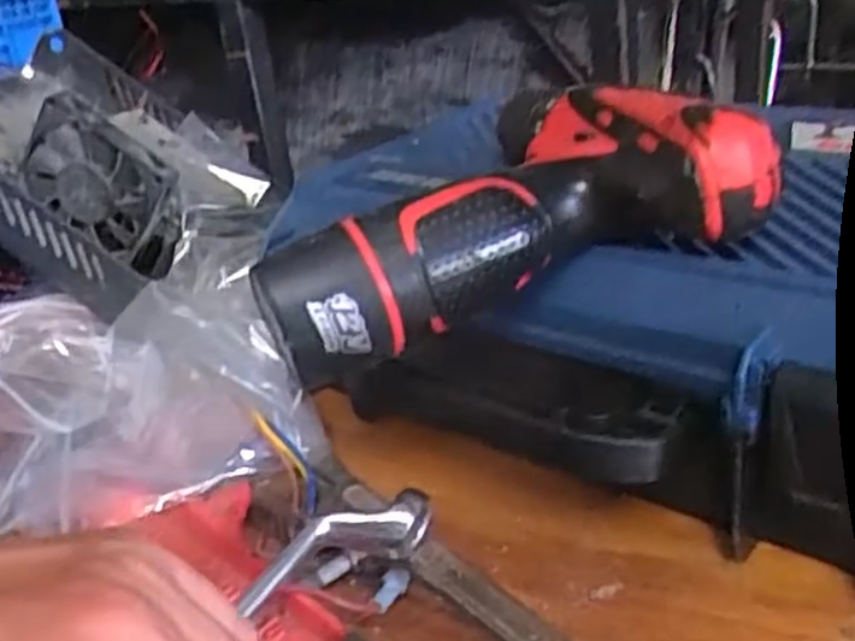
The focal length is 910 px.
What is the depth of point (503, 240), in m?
0.32
